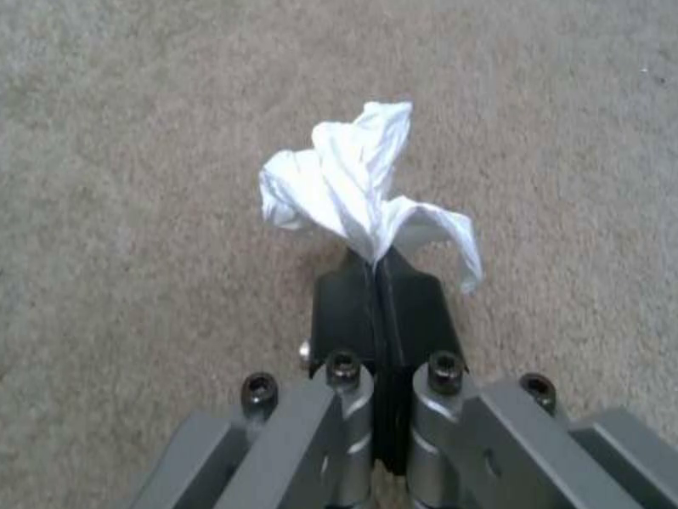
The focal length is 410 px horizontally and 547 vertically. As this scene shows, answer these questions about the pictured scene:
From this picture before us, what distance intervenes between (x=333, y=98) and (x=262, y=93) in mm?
33

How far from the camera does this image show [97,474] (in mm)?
115

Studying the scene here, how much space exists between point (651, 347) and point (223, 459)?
166mm

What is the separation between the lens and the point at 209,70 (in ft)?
0.62

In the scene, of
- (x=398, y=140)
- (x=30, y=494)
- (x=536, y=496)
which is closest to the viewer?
(x=536, y=496)

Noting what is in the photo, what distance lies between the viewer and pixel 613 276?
0.566ft

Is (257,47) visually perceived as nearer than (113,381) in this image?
No

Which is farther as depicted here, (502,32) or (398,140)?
(502,32)

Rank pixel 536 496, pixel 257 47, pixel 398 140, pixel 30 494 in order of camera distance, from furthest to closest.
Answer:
pixel 257 47
pixel 398 140
pixel 30 494
pixel 536 496

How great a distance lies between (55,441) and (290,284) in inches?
3.13

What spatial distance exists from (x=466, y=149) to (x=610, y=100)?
9.8 centimetres

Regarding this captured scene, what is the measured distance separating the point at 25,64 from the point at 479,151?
202mm

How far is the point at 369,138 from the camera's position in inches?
5.67

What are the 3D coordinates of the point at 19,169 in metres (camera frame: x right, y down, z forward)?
(-0.120, -0.024, 0.152)

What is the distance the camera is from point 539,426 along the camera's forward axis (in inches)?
2.92

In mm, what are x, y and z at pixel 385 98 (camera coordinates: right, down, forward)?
(22, -56, 198)

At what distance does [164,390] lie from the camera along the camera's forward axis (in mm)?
127

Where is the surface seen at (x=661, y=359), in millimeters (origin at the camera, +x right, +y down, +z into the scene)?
(124, 30, 158)

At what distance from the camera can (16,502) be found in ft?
0.36

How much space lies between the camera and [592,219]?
0.606 ft

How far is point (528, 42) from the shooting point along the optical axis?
0.775 ft

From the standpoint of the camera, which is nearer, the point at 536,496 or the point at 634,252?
the point at 536,496

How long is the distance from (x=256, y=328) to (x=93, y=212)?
0.228ft
